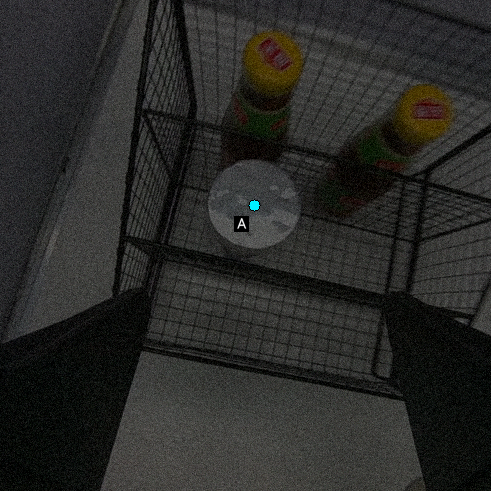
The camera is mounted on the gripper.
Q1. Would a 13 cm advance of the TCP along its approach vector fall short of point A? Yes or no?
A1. no

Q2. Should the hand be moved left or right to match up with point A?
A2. Point A? left.

